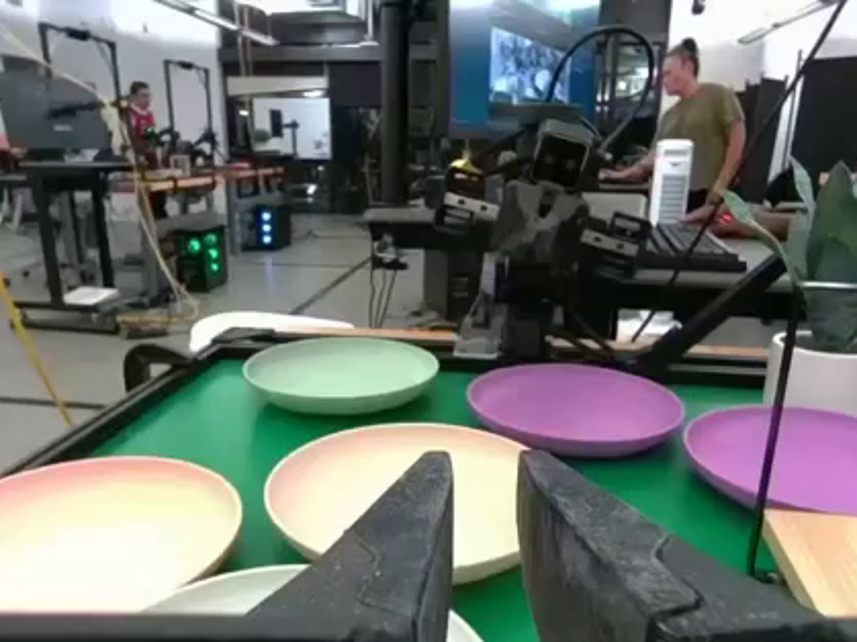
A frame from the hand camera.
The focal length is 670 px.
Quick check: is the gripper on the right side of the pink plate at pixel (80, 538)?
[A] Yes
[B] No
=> [A]
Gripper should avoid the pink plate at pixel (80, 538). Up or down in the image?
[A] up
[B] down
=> [A]
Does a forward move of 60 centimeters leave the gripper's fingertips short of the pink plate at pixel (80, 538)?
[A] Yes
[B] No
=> [B]
